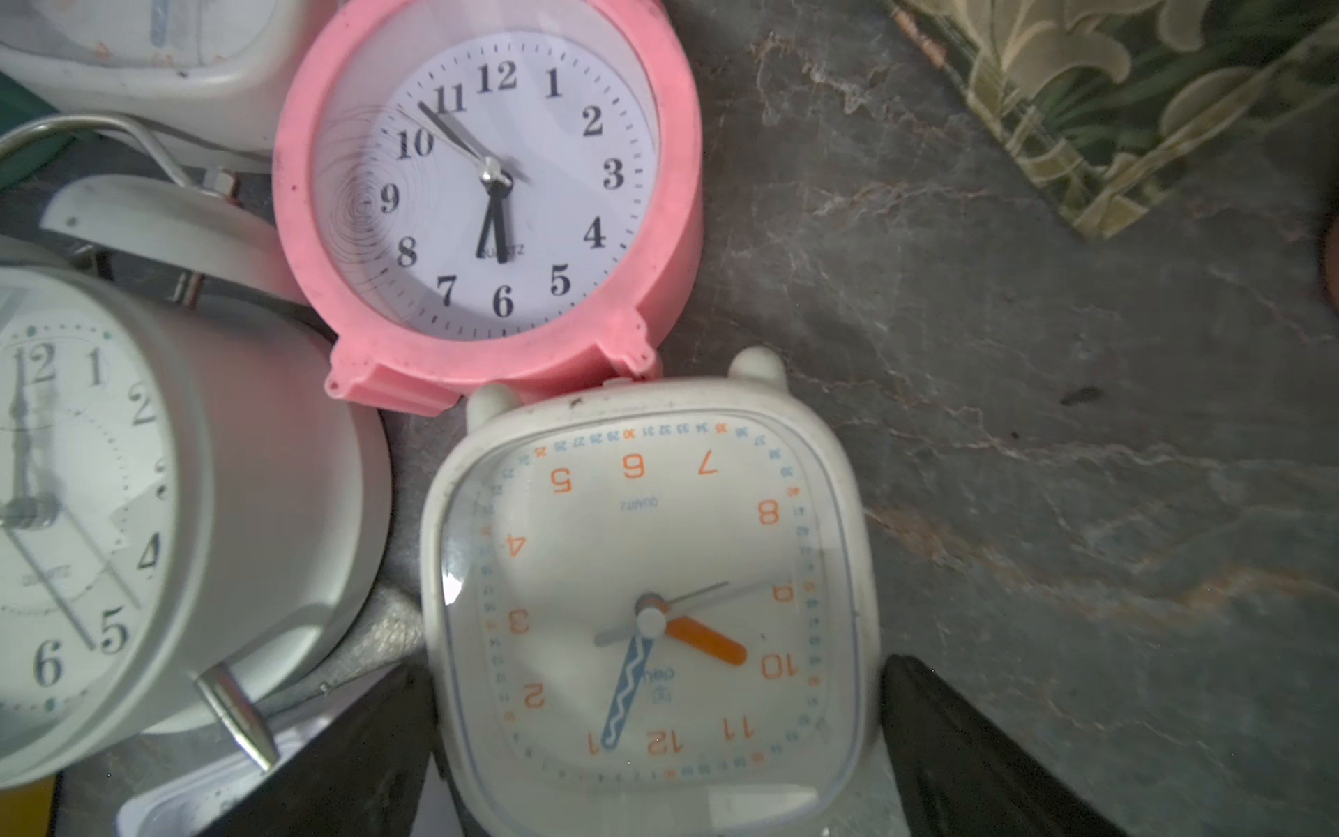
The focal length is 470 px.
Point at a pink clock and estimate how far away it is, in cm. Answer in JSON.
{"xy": [490, 137], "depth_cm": 12.3}
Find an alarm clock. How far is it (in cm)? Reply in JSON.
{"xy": [653, 608], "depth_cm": 9.2}
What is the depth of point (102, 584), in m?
0.102
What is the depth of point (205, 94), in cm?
12.0
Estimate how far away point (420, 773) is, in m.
0.090
